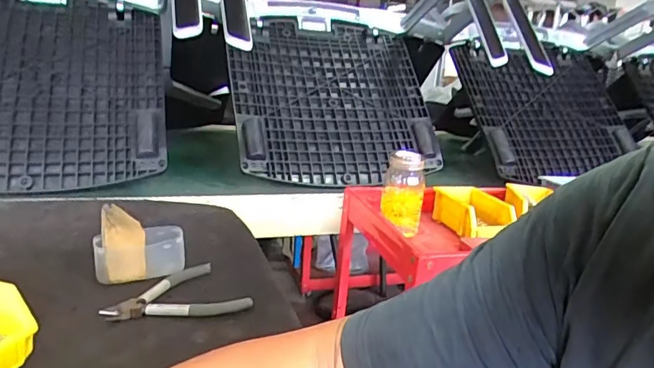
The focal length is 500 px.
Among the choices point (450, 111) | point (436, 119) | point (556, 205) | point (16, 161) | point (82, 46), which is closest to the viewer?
point (556, 205)

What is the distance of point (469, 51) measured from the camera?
5.028 feet

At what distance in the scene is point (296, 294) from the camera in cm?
216.6

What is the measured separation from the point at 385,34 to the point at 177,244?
1.09 metres

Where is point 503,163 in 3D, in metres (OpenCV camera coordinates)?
(0.448, -0.052, 1.277)

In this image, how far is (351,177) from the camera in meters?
1.20

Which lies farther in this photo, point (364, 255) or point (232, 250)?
point (364, 255)

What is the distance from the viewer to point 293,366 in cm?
32.9

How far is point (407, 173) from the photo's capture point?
37.76 inches

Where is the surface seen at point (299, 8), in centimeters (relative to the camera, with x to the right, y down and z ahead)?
(-8.5, -53.5, 153.4)

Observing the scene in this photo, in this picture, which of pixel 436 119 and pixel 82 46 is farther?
pixel 436 119

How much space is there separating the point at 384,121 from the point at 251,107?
0.35 metres

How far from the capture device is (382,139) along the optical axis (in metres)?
1.28

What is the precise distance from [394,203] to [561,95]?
0.88 metres

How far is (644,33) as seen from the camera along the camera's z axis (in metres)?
1.68

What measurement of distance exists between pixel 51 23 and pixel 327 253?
152.7 cm

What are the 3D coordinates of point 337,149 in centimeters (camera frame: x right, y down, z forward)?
(2.6, -8.3, 122.4)

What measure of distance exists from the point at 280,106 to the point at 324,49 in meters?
0.30

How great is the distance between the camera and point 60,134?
1023 millimetres

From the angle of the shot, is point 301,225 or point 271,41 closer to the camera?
point 301,225

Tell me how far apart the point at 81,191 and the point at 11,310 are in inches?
23.34

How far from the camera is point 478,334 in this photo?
0.28 meters

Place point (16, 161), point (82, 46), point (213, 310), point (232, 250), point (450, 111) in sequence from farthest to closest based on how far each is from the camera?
point (450, 111) → point (82, 46) → point (16, 161) → point (232, 250) → point (213, 310)
